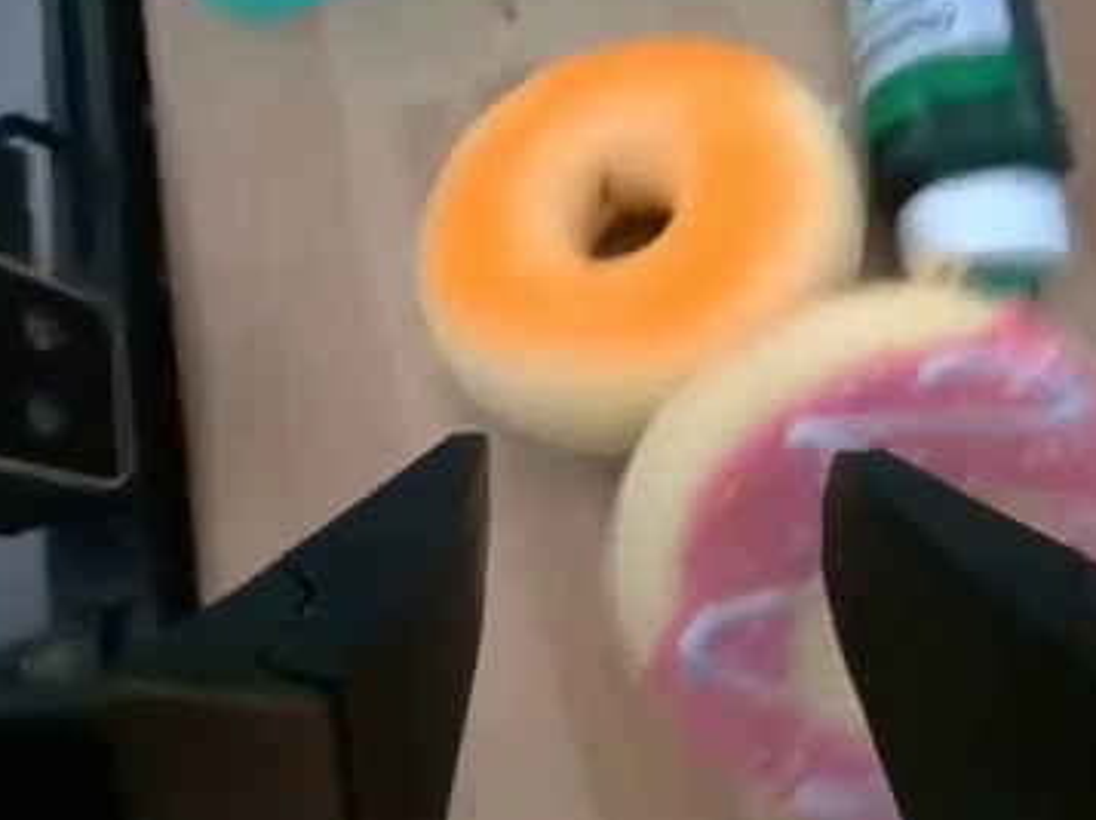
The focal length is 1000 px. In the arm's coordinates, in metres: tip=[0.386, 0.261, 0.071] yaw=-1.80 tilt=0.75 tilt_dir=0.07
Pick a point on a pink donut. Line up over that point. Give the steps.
Pink donut: pixel (747, 529)
Spot straight below the gripper: (698, 510)
Gap right in the picture ~ 0.006 m
Gap up in the picture ~ -0.003 m
Picture right, in the arm's axes = (cos(yaw), sin(yaw)) = (cos(-1.80), sin(-1.80)) = (-0.227, -0.974)
Picture up, in the arm's axes = (-sin(yaw), cos(yaw)) = (0.974, -0.227)
Move = gap right * picture right + gap up * picture up = 0.006 * (-0.227, -0.974) + (-0.003) * (0.974, -0.227) = (-0.004, -0.005) m
New position = tip + move = (0.386, 0.261) + (-0.004, -0.005) = (0.382, 0.256) m
Length of the move = sqrt((-0.004)**2 + (-0.005)**2) = 0.006 m
Lined up before moving (within 0.02 m)? 0.006 < 0.02, so yes
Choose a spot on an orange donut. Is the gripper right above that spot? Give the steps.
Orange donut: pixel (637, 238)
Spot straight below the gripper: (698, 510)
Gap right in the picture ~ -0.016 m
Gap up in the picture ~ 0.058 m
Picture right, in the arm's axes = (cos(yaw), sin(yaw)) = (cos(-1.80), sin(-1.80)) = (-0.227, -0.974)
Picture up, in the arm's axes = (-sin(yaw), cos(yaw)) = (0.974, -0.227)
Move = gap right * picture right + gap up * picture up = -0.016 * (-0.227, -0.974) + 0.058 * (0.974, -0.227) = (0.060, 0.002) m
New position = tip + move = (0.386, 0.261) + (0.060, 0.002) = (0.446, 0.263) m
Length of the move = sqrt(0.060**2 + 0.002**2) = 0.060 m
Lined up (within 0.02 m)? 0.060 >= 0.02, so no
